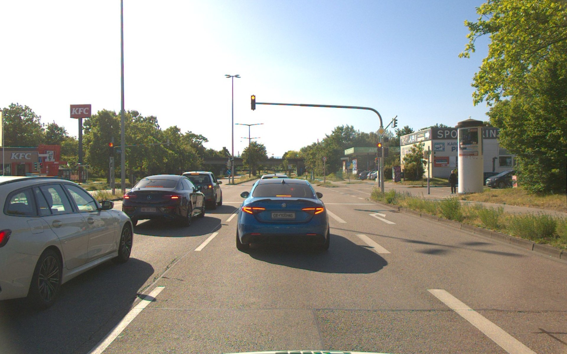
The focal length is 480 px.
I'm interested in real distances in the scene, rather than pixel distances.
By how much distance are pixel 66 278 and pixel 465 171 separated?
2479cm

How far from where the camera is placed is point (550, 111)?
18159mm

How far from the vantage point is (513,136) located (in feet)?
67.6

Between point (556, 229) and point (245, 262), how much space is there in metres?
7.15

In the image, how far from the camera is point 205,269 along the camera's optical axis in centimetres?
772

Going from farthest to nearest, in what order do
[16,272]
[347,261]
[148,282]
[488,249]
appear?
1. [488,249]
2. [347,261]
3. [148,282]
4. [16,272]

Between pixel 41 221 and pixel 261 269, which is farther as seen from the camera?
pixel 261 269

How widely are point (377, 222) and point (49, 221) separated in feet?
37.9

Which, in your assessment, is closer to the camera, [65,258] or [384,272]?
[65,258]

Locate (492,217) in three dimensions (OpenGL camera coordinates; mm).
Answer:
(5476, -1115, -12794)

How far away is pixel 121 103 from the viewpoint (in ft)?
98.0

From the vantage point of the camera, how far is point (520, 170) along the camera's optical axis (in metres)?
20.9

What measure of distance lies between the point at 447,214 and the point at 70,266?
505 inches

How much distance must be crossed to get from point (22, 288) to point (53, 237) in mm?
793

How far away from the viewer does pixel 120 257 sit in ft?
25.9

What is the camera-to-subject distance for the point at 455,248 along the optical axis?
10.2 meters

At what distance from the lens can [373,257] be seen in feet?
29.4

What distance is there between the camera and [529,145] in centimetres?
1976

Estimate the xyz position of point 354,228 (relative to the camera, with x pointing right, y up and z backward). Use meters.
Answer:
(1.91, -1.49, -13.71)

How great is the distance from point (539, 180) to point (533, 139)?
1.82 meters

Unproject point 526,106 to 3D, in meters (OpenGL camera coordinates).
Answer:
(9.42, 2.56, -18.79)

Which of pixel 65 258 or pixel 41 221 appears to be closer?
pixel 41 221

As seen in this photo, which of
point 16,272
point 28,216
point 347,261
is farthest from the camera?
point 347,261
